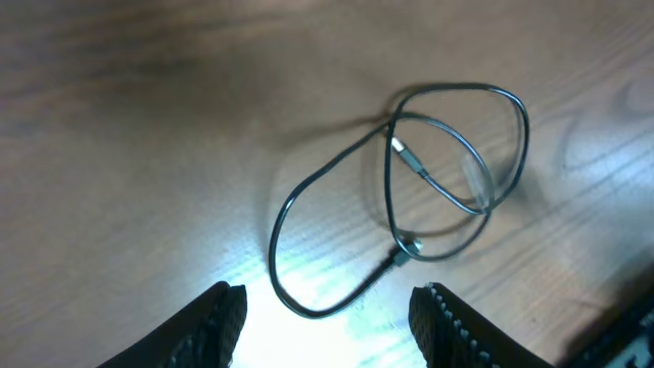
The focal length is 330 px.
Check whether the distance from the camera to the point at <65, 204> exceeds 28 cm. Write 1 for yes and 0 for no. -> 0
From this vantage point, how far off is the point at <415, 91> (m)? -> About 0.264 m from the camera.
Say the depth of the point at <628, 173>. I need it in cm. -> That's 33.7 cm.
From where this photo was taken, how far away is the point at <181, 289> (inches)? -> Maybe 8.7 in.
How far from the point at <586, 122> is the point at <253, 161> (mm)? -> Around 316 mm, point to point.
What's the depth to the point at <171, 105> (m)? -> About 0.215 m.
